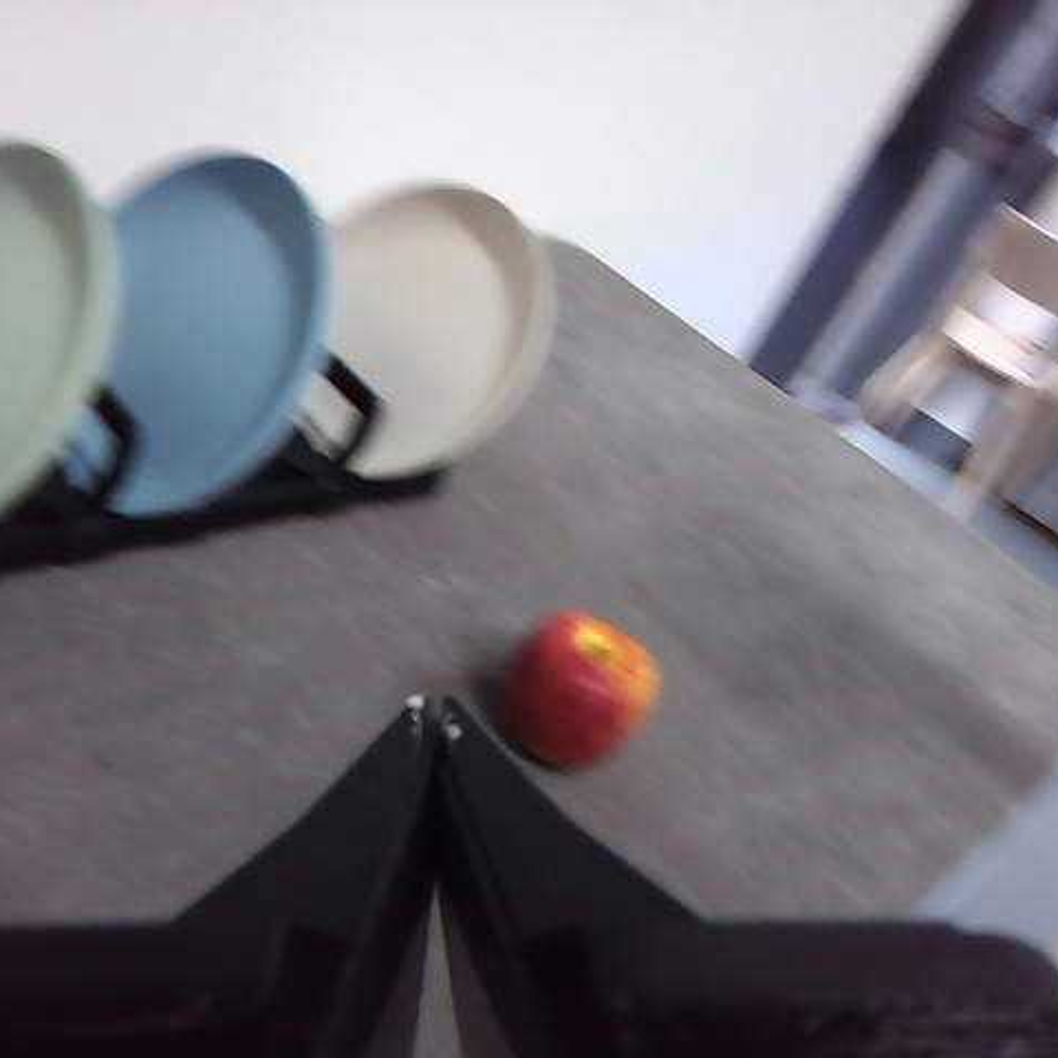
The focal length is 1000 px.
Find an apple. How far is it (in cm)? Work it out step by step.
Position in the image: (580, 684)
Edge pixels: (519, 744), (628, 635)
Size in the image = √((628 − 519)² + (744 − 635)²) = 154 px
True size ≈ 7.8 cm
Distance = focal length × true size ÷ size in the image = 1000 × 7.8 ÷ 154 = 50.6 cm
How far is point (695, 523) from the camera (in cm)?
76.8
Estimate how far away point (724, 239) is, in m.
1.426
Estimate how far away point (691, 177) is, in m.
1.288
